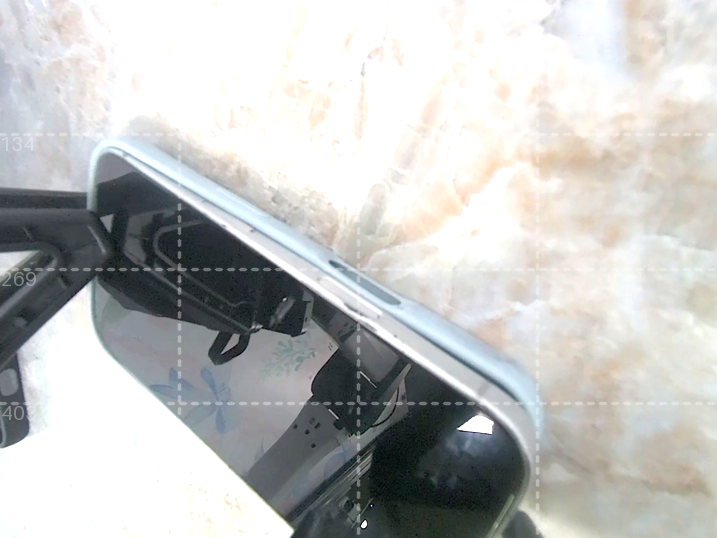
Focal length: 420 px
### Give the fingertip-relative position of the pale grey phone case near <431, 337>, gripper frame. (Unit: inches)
0.2 inches right / 1.4 inches up / 0.8 inches forward

